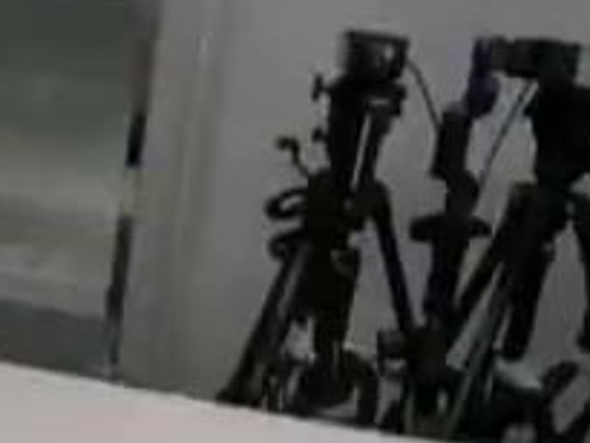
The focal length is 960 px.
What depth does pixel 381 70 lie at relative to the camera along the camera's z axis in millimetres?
1101

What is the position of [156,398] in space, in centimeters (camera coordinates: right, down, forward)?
(-9.3, 11.8, 62.5)

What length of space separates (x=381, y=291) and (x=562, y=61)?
44.0cm

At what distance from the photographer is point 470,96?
47.77 inches

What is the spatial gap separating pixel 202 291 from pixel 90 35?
458mm

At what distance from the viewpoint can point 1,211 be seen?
54.29 inches

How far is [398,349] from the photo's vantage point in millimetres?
1262

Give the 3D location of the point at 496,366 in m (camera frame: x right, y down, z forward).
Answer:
(0.266, 0.197, 1.303)

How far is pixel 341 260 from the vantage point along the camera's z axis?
1.142 metres

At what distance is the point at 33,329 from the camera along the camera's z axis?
1.466m

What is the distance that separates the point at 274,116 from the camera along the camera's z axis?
1.600 metres

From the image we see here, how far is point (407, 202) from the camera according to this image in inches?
62.80

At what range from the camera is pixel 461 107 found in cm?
121.9

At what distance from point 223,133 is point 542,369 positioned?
626mm

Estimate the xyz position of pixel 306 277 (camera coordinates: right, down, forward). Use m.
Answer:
(0.011, 0.070, 1.169)
